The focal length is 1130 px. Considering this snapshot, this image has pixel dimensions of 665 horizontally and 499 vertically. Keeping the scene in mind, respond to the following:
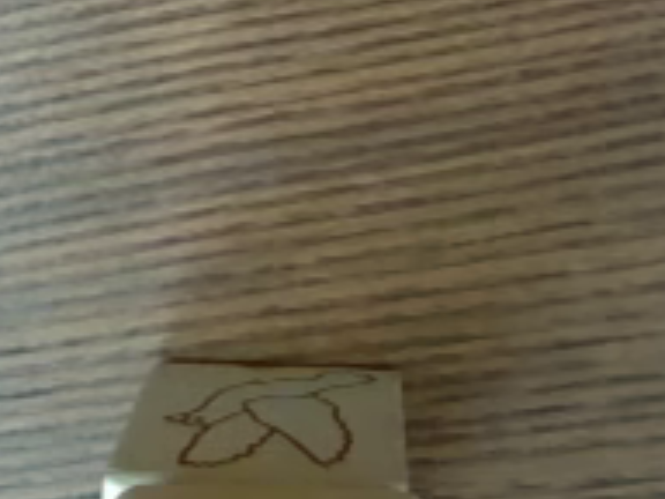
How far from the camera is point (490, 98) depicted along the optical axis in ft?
0.42

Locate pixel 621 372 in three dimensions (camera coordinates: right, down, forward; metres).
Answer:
(0.034, 0.014, 0.138)

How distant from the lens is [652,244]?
0.434 feet

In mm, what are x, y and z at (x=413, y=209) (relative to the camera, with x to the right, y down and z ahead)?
(9, -5, 132)

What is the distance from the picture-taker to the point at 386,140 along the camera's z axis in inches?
5.10

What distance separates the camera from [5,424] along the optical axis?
5.64 inches

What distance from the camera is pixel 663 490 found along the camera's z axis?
0.466ft

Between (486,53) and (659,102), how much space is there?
0.79 inches

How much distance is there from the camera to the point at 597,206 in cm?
13.1

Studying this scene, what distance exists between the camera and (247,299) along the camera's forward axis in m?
0.14

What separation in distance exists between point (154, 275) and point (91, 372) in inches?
0.61

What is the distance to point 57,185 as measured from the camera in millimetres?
133

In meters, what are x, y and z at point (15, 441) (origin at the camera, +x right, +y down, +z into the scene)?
(-0.041, 0.025, 0.144)

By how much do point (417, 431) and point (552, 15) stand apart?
0.05 m

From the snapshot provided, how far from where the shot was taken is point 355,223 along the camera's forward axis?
5.24 inches

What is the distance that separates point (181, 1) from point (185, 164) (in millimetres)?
19
